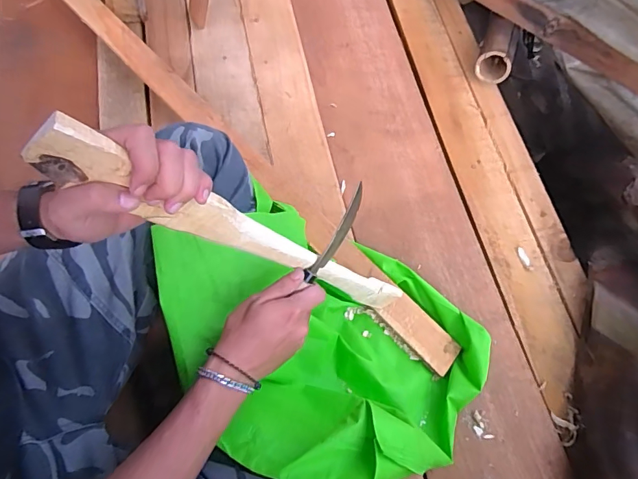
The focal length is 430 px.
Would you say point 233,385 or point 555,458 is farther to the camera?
point 555,458

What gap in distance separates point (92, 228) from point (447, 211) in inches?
23.09

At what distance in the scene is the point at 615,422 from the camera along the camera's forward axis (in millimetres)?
571

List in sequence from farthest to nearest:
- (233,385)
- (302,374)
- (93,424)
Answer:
1. (302,374)
2. (93,424)
3. (233,385)

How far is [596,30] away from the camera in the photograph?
764mm

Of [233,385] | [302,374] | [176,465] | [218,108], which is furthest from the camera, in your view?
[218,108]

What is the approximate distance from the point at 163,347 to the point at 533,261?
59.6 cm

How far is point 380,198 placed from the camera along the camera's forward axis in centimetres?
77.6

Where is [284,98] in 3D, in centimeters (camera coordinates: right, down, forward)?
(-6.7, -27.4, 84.4)

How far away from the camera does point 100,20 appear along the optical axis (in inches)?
33.15

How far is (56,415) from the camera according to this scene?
45.6 centimetres

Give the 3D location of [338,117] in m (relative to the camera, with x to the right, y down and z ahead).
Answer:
(0.037, -0.237, 0.845)

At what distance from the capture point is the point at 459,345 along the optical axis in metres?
0.648

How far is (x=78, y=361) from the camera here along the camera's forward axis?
19.23 inches

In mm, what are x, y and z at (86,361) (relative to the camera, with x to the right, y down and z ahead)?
(-263, 138, 492)

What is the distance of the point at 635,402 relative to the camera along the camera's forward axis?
0.566 m

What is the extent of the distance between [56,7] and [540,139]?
1.208m

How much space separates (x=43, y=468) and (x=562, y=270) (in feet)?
2.511

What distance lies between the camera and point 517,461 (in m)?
0.603

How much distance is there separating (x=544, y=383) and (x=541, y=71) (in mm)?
900

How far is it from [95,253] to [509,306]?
61.1 cm

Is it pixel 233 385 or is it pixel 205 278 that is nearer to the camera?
pixel 233 385

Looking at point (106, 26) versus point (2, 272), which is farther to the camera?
point (106, 26)
